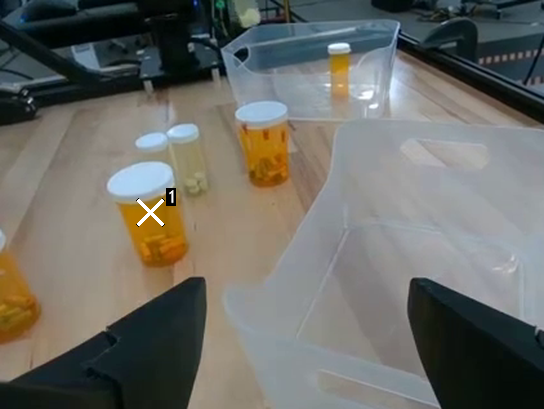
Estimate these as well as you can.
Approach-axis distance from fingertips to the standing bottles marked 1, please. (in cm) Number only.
16.8
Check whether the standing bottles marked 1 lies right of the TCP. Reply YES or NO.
NO
